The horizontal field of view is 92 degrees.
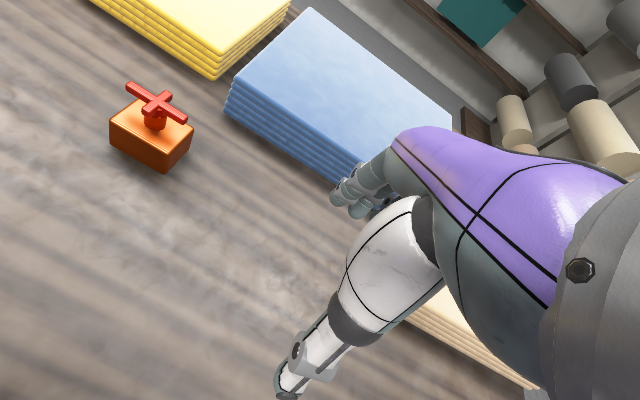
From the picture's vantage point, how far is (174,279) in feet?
1.41

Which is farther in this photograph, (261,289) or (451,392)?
(451,392)

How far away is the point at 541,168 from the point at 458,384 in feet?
2.16

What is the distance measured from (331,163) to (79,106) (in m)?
0.44

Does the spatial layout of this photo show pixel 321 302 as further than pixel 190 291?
Yes

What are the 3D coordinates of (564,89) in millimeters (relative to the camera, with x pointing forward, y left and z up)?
(2400, -1909, 863)

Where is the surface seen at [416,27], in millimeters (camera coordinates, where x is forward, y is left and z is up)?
(3224, -1012, 1809)

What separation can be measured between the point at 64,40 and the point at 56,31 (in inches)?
0.87

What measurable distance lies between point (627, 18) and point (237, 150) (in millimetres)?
3146

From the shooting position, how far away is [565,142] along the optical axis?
93.73 inches

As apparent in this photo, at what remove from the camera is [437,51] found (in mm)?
3327

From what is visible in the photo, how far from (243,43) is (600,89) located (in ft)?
9.56

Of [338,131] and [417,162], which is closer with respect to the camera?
[417,162]

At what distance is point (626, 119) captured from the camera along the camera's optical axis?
204.5 cm

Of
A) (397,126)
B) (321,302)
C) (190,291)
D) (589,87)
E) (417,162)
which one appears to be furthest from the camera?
(589,87)

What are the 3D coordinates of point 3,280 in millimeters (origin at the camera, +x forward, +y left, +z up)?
(344, 354, -90)

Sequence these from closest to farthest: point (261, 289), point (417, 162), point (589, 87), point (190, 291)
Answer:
point (417, 162), point (190, 291), point (261, 289), point (589, 87)

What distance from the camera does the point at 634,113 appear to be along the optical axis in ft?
6.62

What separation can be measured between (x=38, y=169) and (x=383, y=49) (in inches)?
131.30

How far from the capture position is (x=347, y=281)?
102 mm

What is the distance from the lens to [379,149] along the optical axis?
2.195 feet

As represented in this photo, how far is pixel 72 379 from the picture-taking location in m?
0.33

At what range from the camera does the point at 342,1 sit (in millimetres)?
3246
